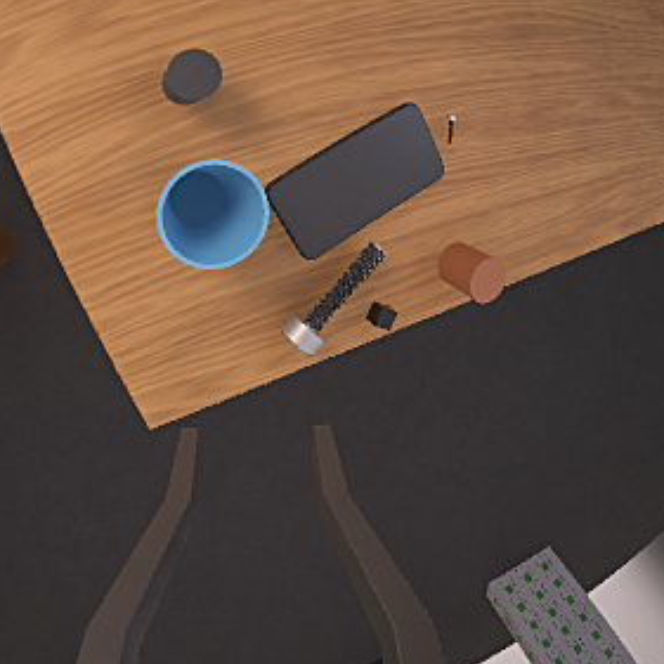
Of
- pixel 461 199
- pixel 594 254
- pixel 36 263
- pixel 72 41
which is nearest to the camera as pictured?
pixel 72 41

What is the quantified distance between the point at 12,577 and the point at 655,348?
9.607ft

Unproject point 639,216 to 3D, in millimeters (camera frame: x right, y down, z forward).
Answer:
(443, -173, 554)

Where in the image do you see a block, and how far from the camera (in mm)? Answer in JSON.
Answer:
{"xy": [381, 315], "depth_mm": 424}

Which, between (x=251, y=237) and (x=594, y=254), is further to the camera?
(x=594, y=254)

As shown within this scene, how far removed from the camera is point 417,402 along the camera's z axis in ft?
4.64

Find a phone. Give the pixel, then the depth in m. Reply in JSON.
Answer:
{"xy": [355, 180], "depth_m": 0.371}

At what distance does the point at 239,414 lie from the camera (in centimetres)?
117.6

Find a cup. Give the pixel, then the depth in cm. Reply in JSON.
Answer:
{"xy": [213, 213], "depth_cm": 34.1}

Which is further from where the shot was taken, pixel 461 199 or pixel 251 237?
pixel 461 199

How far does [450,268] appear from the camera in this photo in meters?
0.43

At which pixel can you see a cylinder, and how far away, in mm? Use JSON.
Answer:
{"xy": [192, 76], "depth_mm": 251}

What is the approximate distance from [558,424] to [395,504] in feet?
2.71

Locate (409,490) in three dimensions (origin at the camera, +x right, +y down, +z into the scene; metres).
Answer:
(0.298, 0.564, 1.605)

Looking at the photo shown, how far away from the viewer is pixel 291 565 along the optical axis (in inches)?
61.31

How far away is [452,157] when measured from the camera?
406 mm

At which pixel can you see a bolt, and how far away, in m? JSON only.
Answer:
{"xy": [310, 327], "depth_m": 0.390}

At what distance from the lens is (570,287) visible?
1.49 m

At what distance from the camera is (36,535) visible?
107.6 cm

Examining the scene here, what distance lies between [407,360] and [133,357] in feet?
3.39

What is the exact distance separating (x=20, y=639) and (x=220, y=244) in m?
1.94

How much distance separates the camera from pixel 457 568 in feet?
6.85
